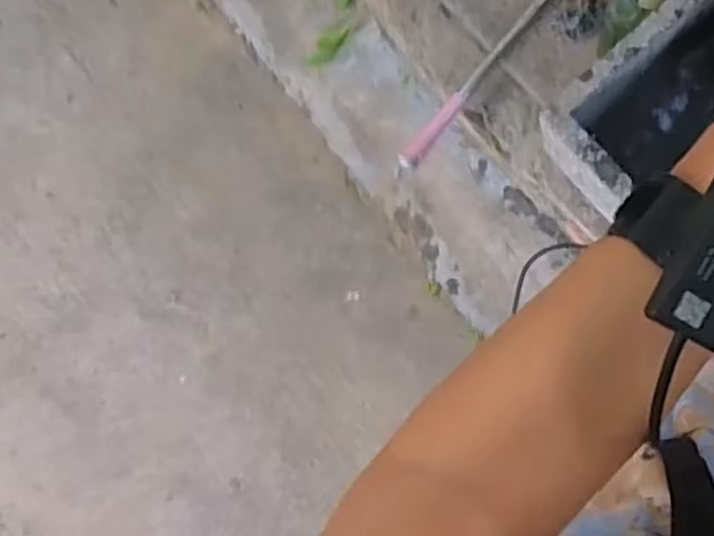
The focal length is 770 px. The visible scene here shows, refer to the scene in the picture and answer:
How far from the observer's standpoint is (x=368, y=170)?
4.893 feet

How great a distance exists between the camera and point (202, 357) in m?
1.586

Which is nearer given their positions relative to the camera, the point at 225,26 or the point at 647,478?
the point at 647,478

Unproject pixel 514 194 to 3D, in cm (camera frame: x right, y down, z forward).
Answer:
(29.4, -13.7, 139.4)

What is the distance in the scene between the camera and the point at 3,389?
67.51 inches

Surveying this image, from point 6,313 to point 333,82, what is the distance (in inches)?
32.19

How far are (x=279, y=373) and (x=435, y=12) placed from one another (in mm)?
755

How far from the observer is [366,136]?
1486mm

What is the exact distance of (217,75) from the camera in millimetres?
1586

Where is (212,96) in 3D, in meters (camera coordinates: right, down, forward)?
(-0.274, -0.340, 1.589)

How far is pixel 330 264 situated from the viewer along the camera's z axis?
1.521 meters

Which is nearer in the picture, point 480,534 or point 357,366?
point 480,534

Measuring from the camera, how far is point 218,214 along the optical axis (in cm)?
157.1

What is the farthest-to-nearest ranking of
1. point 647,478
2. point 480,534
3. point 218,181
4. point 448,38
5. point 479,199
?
point 218,181 → point 479,199 → point 448,38 → point 647,478 → point 480,534

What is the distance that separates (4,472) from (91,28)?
0.907 m

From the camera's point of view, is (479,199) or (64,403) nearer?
(479,199)

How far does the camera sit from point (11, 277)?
171.1 cm

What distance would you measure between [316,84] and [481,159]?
0.362 metres

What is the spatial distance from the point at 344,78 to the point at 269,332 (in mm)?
515

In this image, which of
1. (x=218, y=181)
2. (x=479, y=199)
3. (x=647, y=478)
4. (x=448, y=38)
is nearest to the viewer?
(x=647, y=478)

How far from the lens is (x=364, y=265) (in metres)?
1.505

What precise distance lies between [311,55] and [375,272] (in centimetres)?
43.8

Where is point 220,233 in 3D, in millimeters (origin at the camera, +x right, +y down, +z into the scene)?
(-255, -68, 1572)
